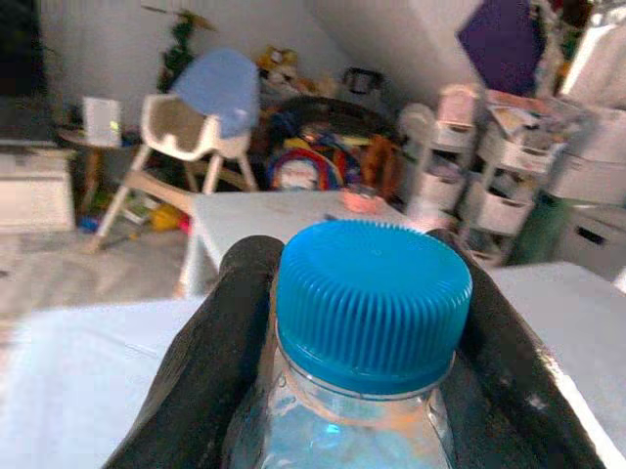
farther from camera: the point at (110, 416) than the point at (535, 125)? Return JSON. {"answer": false}
Is the point at (114, 369) in excess of 0.1 m from the lens? Return JSON. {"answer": true}
the depth at the point at (417, 286) (m)? Return JSON. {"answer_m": 0.061}
Guess how far the point at (496, 314) is from the lens. Give it in m. Return JSON. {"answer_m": 0.072}
How far is the point at (54, 392) from where the picture was taken (m)? Return JSON. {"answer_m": 0.270}
